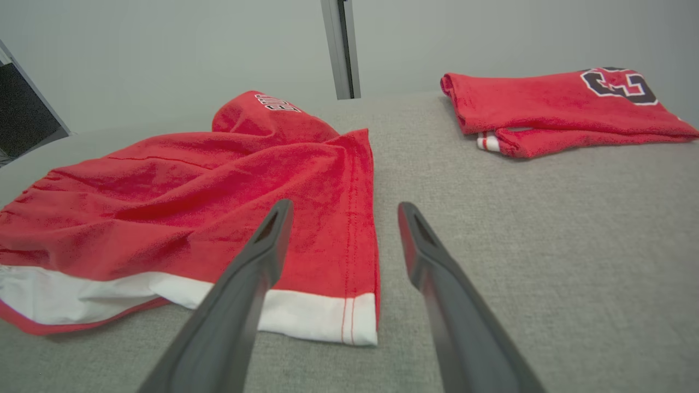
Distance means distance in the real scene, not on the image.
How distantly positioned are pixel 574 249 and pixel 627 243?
0.035m

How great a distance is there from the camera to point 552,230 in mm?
177

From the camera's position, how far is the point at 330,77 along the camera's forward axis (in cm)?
69.0

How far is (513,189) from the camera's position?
0.208 m

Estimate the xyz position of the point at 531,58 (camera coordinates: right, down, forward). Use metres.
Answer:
(0.422, -0.307, 0.602)

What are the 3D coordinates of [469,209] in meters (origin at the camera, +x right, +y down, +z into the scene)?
(0.090, 0.013, 0.198)

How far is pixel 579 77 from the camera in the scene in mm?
286

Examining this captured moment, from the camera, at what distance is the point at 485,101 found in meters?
0.280

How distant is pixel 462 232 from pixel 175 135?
0.236 m

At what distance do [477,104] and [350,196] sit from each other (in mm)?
186

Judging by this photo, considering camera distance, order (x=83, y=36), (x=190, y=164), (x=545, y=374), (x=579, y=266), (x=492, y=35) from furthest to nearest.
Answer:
(x=83, y=36)
(x=492, y=35)
(x=190, y=164)
(x=579, y=266)
(x=545, y=374)

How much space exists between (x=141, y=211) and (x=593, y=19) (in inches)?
33.11

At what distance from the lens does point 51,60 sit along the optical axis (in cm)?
75.1

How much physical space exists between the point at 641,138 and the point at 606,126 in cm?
3.4

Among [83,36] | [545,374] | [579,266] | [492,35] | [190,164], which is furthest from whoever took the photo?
[83,36]

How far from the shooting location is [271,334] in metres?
0.151

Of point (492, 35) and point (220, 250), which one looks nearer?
point (220, 250)

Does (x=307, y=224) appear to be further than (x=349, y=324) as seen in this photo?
Yes

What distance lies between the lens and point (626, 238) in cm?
16.6

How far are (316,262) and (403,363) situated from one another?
7.3cm

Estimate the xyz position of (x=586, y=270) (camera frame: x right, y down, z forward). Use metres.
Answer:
(0.141, 0.047, 0.154)

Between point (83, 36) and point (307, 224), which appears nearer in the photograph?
point (307, 224)

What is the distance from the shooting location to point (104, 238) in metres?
0.164
